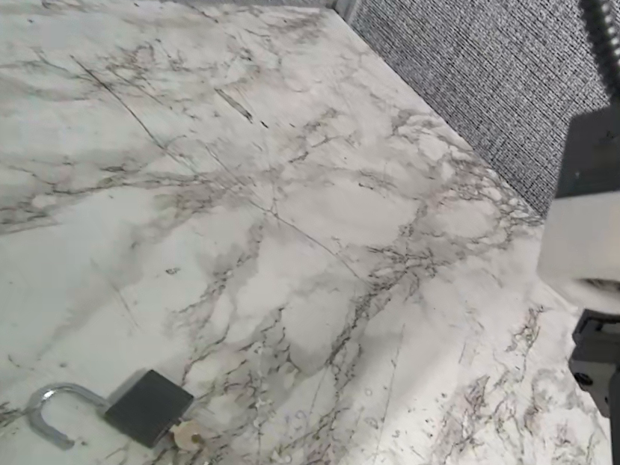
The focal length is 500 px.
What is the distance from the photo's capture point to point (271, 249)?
42.7 cm

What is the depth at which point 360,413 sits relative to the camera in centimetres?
35.2

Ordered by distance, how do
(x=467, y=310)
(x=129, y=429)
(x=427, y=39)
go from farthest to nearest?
(x=427, y=39)
(x=467, y=310)
(x=129, y=429)

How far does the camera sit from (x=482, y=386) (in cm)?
40.2

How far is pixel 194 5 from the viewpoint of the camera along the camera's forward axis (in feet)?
2.050

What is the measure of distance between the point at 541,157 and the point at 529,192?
2.12 inches

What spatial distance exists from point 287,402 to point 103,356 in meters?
0.105

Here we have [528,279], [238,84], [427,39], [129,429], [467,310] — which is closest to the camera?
[129,429]

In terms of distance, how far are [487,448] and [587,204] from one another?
1.013ft

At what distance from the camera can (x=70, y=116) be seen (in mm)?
452

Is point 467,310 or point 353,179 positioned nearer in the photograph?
point 467,310

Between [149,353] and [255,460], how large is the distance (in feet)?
0.286

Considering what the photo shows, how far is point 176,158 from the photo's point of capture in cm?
46.0

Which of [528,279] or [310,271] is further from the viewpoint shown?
[528,279]

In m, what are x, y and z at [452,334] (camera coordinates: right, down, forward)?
(0.127, 0.086, 0.430)

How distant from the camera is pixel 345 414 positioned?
348 millimetres

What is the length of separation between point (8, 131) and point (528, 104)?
56.3 cm

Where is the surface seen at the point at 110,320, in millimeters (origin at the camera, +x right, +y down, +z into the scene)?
(-111, 51, 348)

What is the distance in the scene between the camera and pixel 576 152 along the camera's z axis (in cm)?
12.0

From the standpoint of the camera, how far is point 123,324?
1.148 feet

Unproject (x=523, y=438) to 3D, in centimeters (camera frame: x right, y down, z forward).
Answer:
(17.5, 16.1, 37.8)

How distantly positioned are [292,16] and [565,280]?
65.6 cm

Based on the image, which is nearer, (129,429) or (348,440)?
(129,429)
